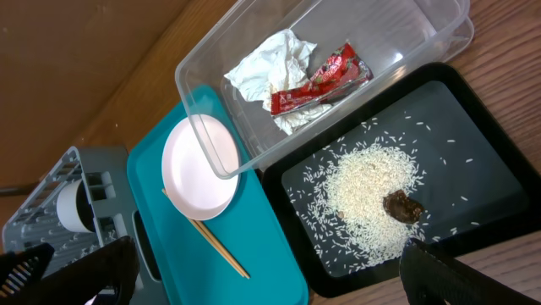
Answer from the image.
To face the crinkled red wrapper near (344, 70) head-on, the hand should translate 9.6 cm to the right and 1.9 cm up.
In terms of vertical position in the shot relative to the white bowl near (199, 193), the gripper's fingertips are further down.
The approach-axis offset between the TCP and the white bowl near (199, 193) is 35.5 cm.
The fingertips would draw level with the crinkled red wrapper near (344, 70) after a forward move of 29.1 cm.
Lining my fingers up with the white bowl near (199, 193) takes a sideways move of 12.8 cm to the left.
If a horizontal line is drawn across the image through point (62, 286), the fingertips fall above it.
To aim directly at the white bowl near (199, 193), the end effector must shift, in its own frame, down.
